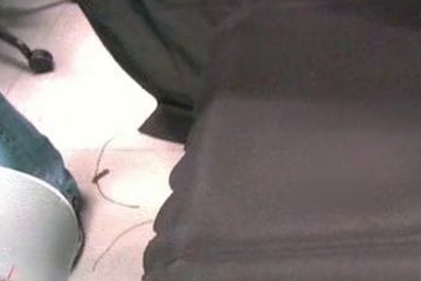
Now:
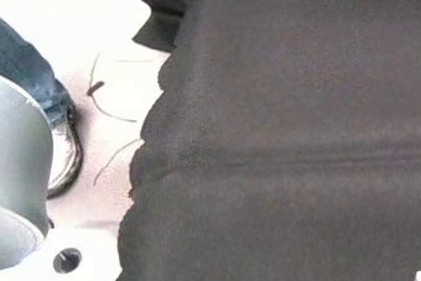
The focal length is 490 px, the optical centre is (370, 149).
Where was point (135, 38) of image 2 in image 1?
[140, 129]
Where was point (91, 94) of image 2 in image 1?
[96, 182]
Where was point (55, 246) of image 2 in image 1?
out of view
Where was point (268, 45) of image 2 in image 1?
[260, 152]
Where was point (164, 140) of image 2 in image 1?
[173, 233]
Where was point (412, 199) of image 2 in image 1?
[374, 280]
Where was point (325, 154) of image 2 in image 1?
[304, 243]
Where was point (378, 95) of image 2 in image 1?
[348, 194]
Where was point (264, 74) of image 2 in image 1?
[256, 177]
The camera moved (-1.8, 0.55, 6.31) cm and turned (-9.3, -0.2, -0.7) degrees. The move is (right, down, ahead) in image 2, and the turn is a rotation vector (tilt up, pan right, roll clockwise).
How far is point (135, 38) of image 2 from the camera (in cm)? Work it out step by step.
Same point in image 1: (140, 129)
Lens distortion: small
Corrected for the turn = (140, 129) rotated by (9.3, 0.2, 0.7) degrees = (138, 45)
Disparity in y = 45 - 38 = 7 px, too small to triangulate
Estimated depth ≈ 121.4 cm
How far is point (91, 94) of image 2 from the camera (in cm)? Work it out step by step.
Same point in image 1: (96, 182)
Lens distortion: small
Corrected for the turn = (96, 182) rotated by (9.3, 0.2, 0.7) degrees = (98, 99)
Disparity in x = 98 - 91 = 7 px, too small to triangulate
Estimated depth ≈ 112.9 cm
